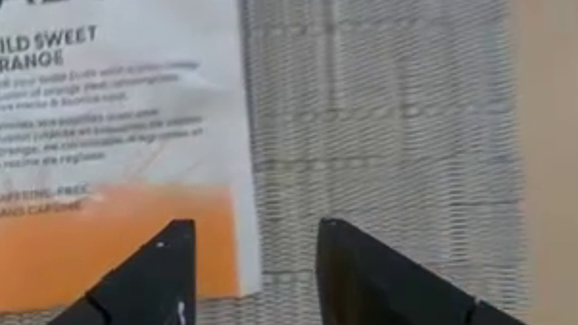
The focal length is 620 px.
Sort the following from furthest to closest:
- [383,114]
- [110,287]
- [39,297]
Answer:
[383,114], [39,297], [110,287]

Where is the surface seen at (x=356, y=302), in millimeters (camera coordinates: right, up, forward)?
(9, -19, 89)

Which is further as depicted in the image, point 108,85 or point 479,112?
point 479,112

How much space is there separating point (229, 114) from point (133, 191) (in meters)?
0.026

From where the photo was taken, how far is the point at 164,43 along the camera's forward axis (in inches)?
5.11

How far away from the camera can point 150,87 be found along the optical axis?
0.129 metres

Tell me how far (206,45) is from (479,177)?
0.070 metres

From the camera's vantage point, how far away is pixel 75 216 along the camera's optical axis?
125 millimetres

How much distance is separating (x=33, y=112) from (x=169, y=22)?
1.37 inches

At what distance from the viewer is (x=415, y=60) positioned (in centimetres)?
15.1

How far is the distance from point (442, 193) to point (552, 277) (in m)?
0.031

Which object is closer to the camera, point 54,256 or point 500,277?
point 54,256

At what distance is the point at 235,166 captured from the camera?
132 mm

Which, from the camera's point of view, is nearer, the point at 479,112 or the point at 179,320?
the point at 179,320

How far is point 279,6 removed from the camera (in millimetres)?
145

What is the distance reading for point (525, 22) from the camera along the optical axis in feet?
0.512

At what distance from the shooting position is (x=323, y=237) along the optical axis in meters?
0.103

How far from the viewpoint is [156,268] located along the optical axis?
82 mm

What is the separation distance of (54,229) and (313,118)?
0.206ft

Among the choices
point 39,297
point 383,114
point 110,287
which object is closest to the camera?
point 110,287

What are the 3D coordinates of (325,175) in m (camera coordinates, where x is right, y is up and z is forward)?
(0.008, -0.003, 0.145)

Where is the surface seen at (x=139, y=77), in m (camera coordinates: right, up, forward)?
(-0.032, 0.018, 0.128)
